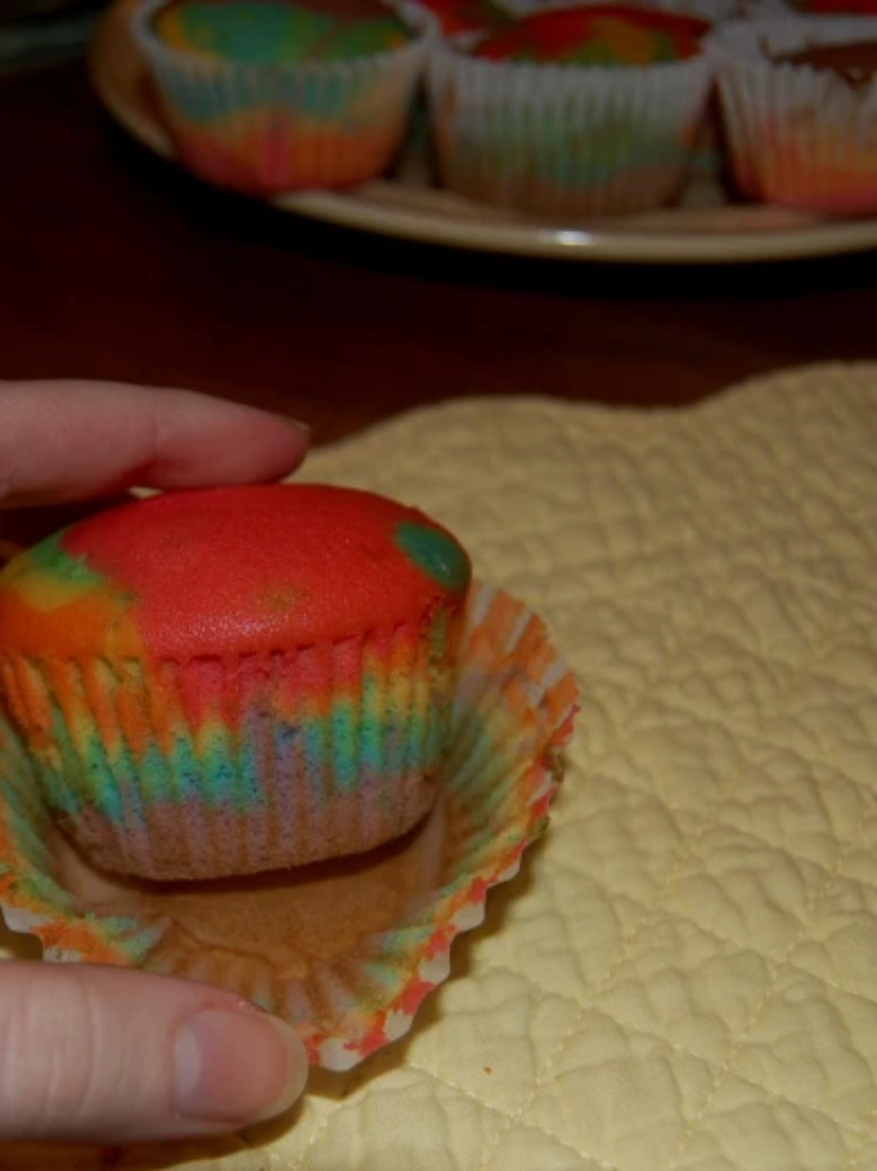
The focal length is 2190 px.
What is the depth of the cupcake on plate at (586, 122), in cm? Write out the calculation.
Edges: (426, 97), (709, 97)
True span ≈ 6.5 cm
Apparent span = 709 - 426 = 283 px
Depth = focal length × true span / apparent span = 2190 × 6.5 / 283 = 50.3 cm
